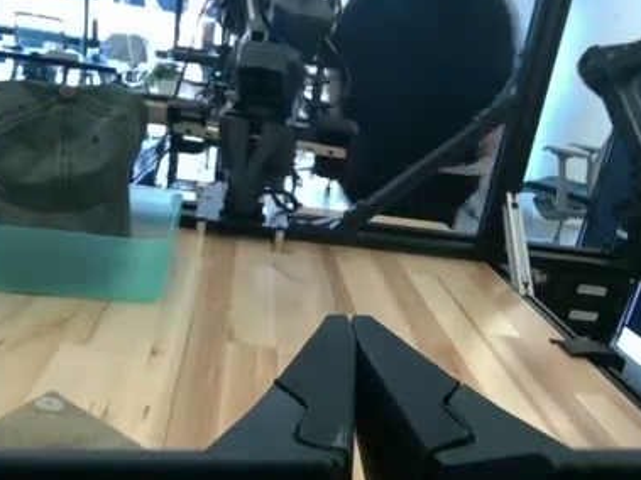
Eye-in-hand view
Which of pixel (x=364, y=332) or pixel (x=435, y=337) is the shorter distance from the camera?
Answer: pixel (x=364, y=332)
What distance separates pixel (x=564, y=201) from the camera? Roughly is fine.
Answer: approx. 339 centimetres
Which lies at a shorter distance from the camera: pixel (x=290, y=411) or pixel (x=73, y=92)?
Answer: pixel (x=290, y=411)
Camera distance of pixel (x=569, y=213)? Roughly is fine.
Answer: approx. 337 centimetres
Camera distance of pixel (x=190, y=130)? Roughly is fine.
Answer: approx. 54 centimetres
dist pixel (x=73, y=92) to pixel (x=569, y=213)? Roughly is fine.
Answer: approx. 332 centimetres
